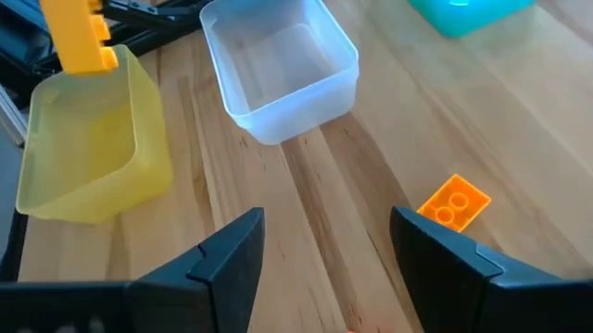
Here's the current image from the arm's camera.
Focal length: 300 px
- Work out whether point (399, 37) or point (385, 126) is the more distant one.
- Point (399, 37).
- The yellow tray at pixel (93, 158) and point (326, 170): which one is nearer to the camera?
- Point (326, 170).
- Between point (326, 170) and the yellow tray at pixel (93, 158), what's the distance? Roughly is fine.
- Approx. 29 cm.
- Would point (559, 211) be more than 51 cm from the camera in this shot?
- No.
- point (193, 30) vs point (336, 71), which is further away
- Point (193, 30).
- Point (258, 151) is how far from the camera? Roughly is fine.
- Approx. 32 cm.
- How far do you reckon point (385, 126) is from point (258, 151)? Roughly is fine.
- Approx. 13 cm.
